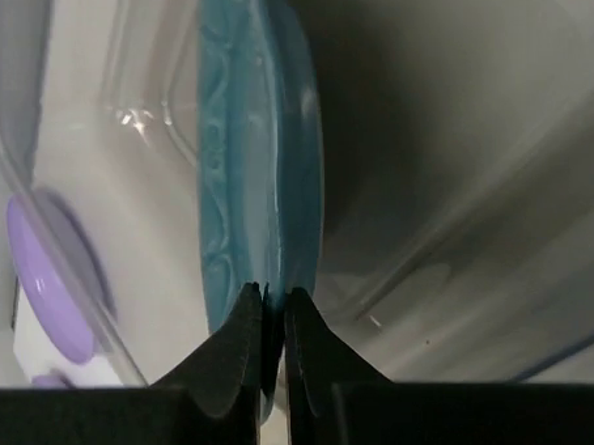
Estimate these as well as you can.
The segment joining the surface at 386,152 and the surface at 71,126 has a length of 32.5 cm.
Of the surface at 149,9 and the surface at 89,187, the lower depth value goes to the surface at 149,9.
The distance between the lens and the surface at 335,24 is 22.2 cm.
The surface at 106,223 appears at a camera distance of 45.0 cm.
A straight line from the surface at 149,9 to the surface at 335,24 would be 14.6 cm long.
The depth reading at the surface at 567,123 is 17.1 cm.
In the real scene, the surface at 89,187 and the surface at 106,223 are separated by 3.6 cm, point to point.
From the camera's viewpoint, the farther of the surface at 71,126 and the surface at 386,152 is the surface at 71,126.
